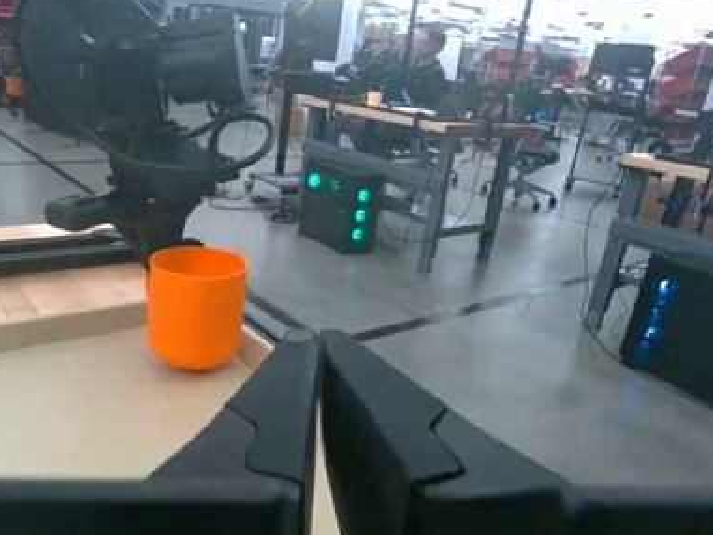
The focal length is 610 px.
**Question:** What's the z-distance of the surface at x=326, y=322 from the camera? No need to be exact.
**Answer:** about 2.8 meters

**Question:** Which lies at a shorter distance from the camera: the surface at x=320, y=49 or the surface at x=659, y=390?
**Answer:** the surface at x=659, y=390

**Question:** Is the surface at x=335, y=167 located more distant from the camera compared to the surface at x=526, y=182?
**Answer:** no

**Question:** Compared with the surface at x=81, y=68, is the surface at x=545, y=324 farther from the camera?
**Answer:** yes

**Question:** How far do you reckon the surface at x=320, y=49 is from the surface at x=81, y=68? No need to be exact.
**Answer:** about 4.3 meters

**Question:** The surface at x=659, y=390 to the surface at x=545, y=324, how far? No need to be exact.
**Answer:** about 0.6 meters

